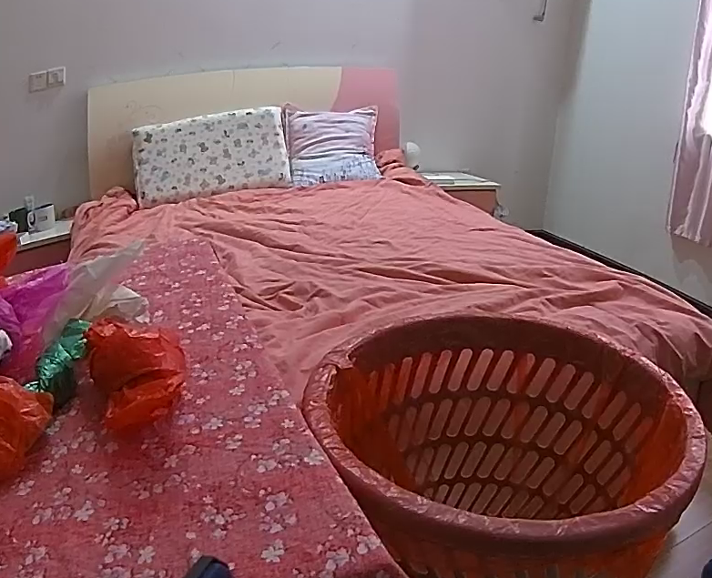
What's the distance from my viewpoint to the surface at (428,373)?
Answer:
~498 mm
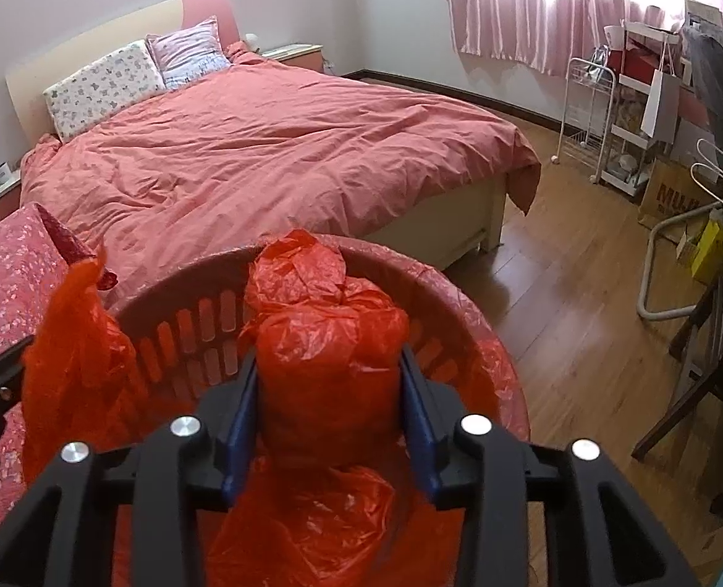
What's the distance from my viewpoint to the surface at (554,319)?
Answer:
~1069 mm
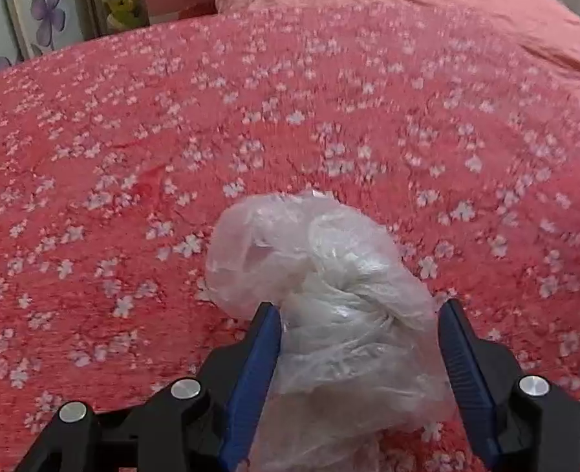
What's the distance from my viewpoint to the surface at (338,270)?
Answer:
~124 mm
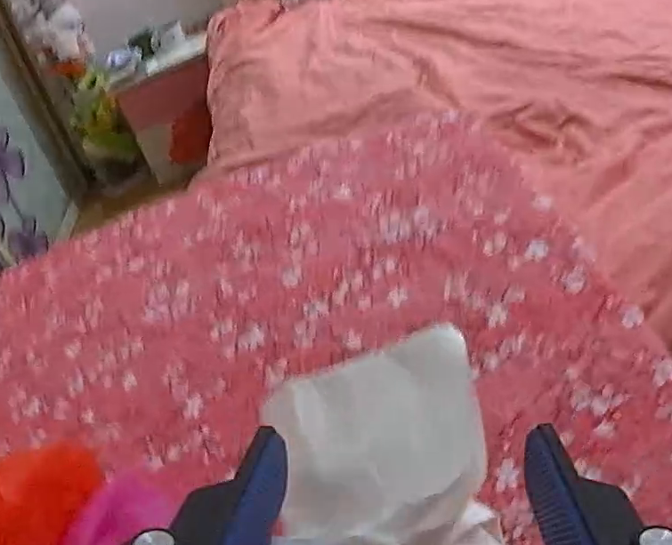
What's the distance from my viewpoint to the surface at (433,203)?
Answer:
~282 mm
